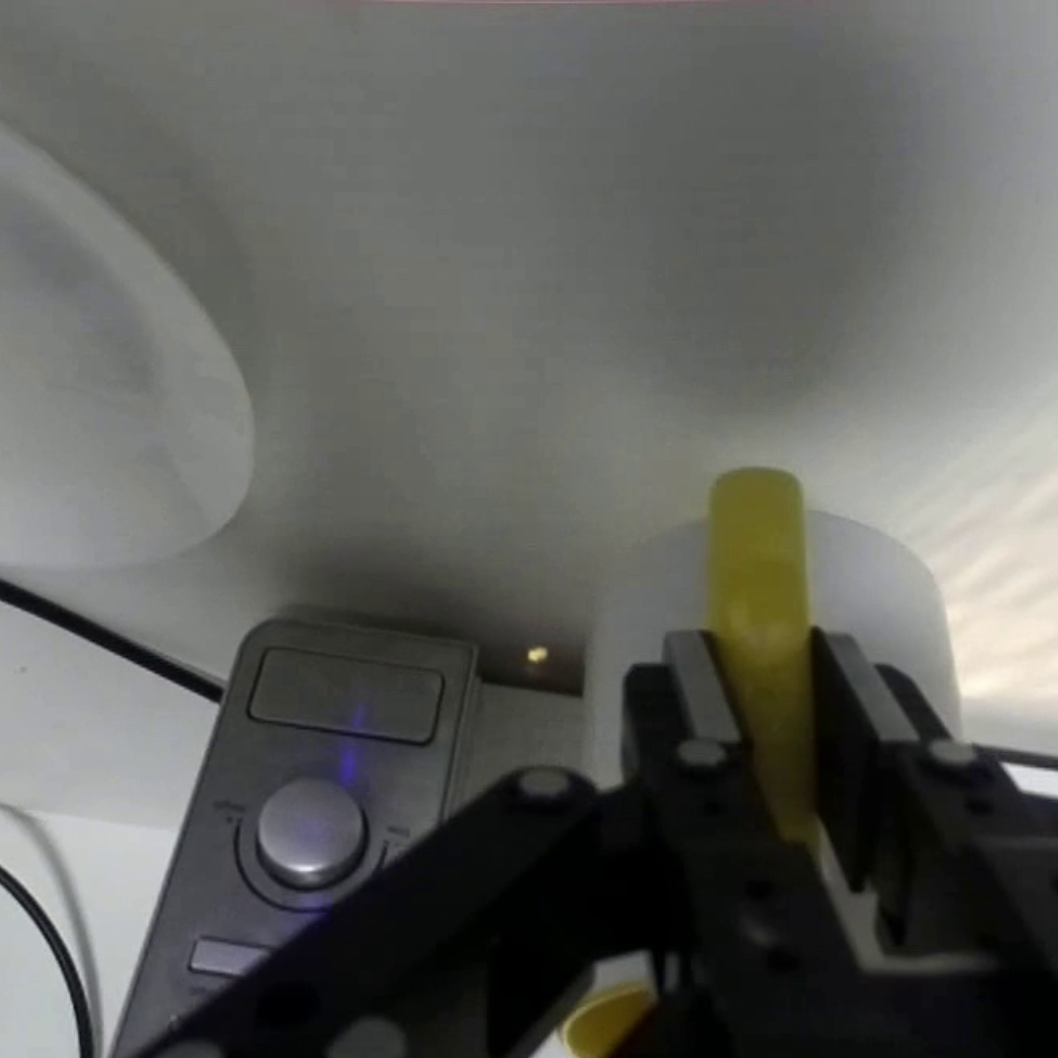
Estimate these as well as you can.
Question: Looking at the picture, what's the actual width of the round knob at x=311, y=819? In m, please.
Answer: It measures about 0.030 metres.

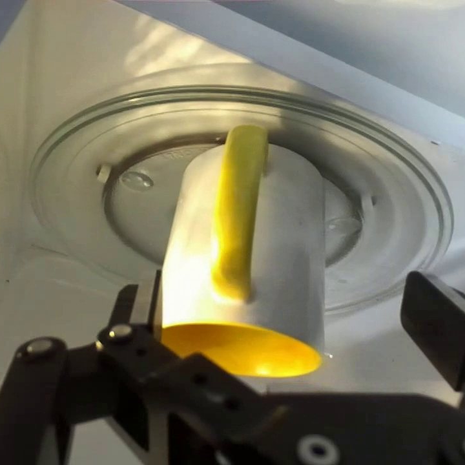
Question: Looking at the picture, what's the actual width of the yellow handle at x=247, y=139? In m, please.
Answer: It measures about 0.015 metres.

